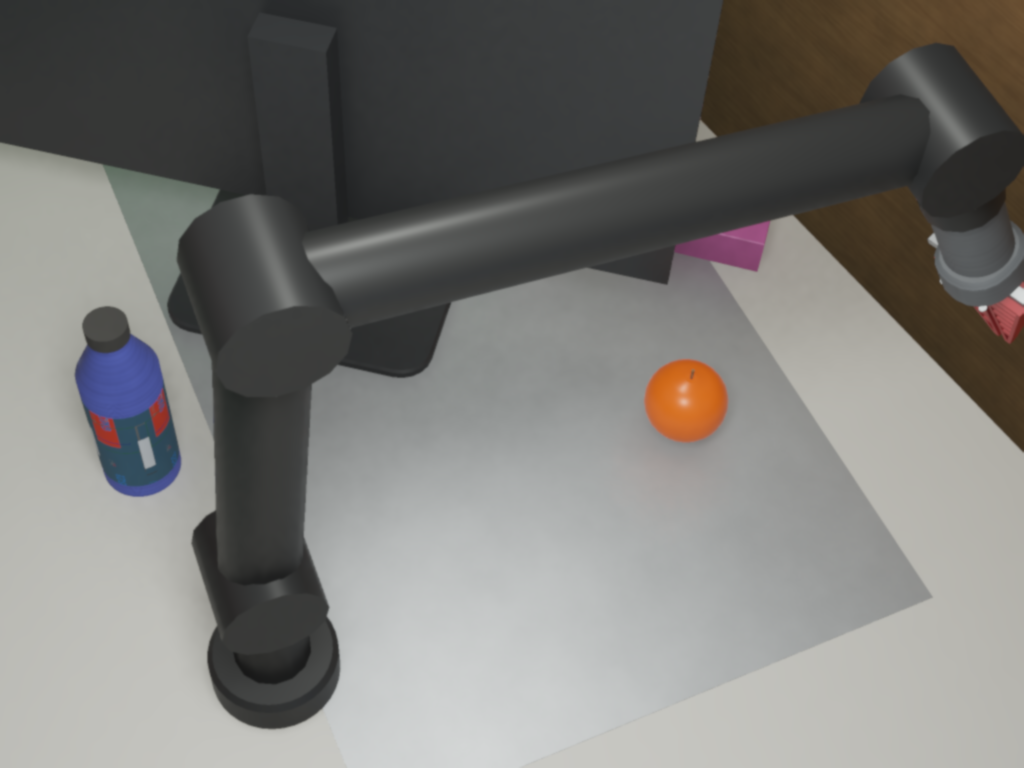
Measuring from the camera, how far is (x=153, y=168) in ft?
4.092

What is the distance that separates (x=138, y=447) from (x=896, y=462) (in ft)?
1.877

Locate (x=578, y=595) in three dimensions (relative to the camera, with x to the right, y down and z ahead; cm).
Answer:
(4.8, 15.3, 115.1)

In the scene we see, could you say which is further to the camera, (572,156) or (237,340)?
(572,156)

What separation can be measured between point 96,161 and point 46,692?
42.2 cm

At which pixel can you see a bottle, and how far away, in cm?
(126, 406), 109.0 cm

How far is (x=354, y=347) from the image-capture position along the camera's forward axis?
1.259 m

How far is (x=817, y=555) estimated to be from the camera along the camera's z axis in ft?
3.867

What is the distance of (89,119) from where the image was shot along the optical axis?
1.219m

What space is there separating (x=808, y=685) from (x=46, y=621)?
1.766ft

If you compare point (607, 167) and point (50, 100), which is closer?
point (607, 167)

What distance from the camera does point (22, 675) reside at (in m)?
1.097

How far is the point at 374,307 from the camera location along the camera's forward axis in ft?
2.566

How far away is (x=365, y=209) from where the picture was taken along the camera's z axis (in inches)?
48.26

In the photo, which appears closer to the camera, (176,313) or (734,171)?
(734,171)

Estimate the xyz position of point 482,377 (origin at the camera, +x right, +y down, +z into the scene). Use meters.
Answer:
(-0.023, -0.005, 1.260)

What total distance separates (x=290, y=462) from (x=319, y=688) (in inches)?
10.20

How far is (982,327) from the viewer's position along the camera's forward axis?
1.584 meters
